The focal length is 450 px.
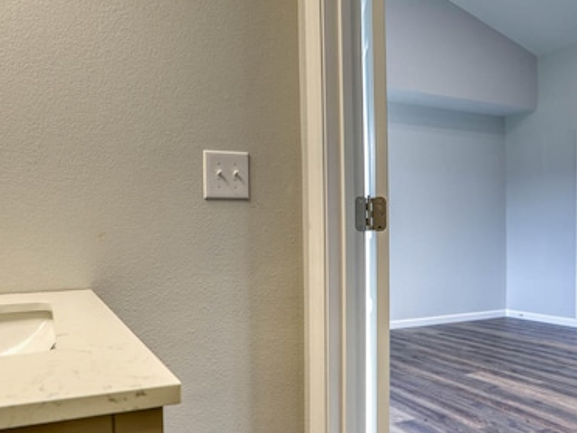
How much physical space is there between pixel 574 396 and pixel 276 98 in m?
2.82

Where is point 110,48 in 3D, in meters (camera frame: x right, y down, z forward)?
(-0.43, -0.40, 1.05)

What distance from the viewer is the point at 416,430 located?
93.2 inches

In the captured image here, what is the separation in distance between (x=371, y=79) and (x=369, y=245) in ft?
1.44

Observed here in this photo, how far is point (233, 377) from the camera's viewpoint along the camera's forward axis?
1.15 meters

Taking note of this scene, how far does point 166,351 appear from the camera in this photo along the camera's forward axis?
3.53ft

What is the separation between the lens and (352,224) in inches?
46.9

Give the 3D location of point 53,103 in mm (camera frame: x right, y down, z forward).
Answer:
(-547, -264, 988)

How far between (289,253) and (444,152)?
4351mm

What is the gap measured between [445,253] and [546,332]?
1174 mm

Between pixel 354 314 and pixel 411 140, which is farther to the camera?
pixel 411 140

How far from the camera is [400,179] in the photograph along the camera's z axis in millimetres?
4901

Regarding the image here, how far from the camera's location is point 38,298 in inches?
34.7

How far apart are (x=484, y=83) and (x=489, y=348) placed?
263 cm

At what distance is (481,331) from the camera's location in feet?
15.9

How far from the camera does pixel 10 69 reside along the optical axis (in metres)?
0.95

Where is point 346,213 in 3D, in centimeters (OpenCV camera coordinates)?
(14, -1, 118)

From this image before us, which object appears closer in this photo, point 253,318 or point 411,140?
point 253,318

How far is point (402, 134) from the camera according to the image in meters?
4.92

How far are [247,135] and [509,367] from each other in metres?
3.22

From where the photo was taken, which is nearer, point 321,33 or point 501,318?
point 321,33
